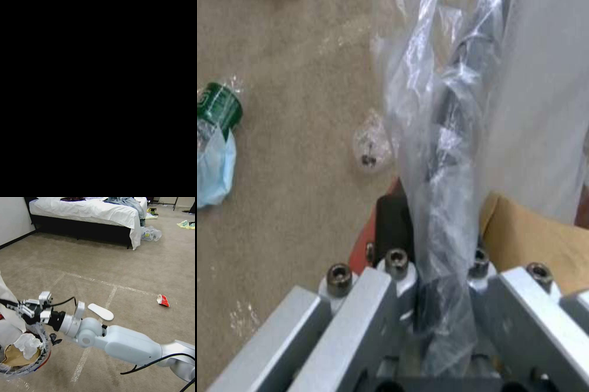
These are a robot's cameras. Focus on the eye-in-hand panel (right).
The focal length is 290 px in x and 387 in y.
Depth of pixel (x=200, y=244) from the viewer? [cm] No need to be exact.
42 cm

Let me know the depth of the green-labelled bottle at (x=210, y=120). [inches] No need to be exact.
17 in

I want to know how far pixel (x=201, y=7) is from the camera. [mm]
565 mm

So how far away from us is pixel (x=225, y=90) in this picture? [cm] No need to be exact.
45 cm

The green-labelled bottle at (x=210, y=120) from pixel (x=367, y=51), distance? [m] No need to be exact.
0.36 m

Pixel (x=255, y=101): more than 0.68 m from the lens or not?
No

